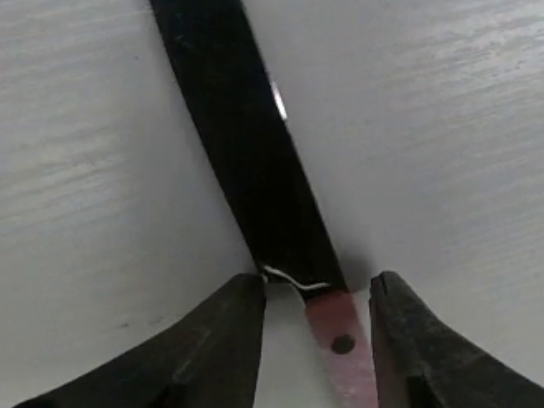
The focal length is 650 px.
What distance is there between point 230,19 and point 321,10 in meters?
0.017

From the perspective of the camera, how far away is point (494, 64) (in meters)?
0.129

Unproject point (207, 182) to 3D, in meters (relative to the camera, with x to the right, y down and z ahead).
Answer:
(-0.013, -0.004, 0.136)

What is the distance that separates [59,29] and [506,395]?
0.316 ft

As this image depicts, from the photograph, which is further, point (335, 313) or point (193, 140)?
point (335, 313)

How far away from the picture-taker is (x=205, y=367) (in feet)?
0.296

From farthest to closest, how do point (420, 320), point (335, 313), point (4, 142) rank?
point (335, 313) → point (4, 142) → point (420, 320)

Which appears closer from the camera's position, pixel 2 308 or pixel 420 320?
pixel 420 320

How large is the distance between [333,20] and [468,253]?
2.53 inches

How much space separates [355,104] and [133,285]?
6.3 cm

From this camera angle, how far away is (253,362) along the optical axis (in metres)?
0.134

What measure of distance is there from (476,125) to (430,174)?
0.014 m

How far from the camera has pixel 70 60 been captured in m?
0.123

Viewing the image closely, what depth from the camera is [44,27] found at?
0.393 ft

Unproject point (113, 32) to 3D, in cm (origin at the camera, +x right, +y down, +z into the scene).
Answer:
(-2.8, -3.1, 12.1)

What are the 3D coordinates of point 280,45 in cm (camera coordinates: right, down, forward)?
(0.2, -3.0, 12.4)

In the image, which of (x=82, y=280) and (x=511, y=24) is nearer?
(x=511, y=24)

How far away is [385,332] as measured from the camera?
100mm

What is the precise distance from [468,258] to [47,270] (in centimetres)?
9.5

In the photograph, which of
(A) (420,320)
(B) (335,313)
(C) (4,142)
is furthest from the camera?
(B) (335,313)

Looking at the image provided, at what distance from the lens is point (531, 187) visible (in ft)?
0.471

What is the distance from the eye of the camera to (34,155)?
131mm

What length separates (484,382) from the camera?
7.9cm
